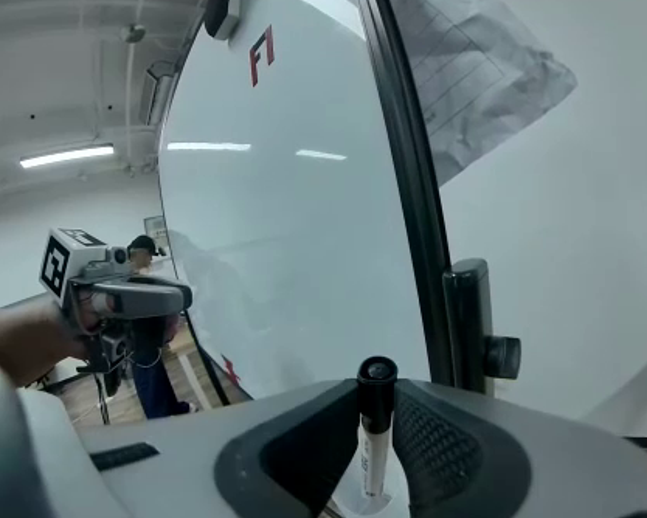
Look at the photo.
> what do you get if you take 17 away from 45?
that's 28
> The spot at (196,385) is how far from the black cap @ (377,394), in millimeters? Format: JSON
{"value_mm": 1787}
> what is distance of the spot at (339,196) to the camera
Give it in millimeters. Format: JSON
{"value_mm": 175}
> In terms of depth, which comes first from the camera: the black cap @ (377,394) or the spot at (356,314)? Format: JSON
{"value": "black cap @ (377,394)"}
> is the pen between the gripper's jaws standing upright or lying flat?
it's standing upright.
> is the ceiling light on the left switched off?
no, it's lit up.
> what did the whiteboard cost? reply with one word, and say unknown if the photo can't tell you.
unknown
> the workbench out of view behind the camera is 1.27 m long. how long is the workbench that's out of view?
the workbench is 1.27 m long.
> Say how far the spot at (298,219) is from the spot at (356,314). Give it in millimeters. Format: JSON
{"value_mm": 101}
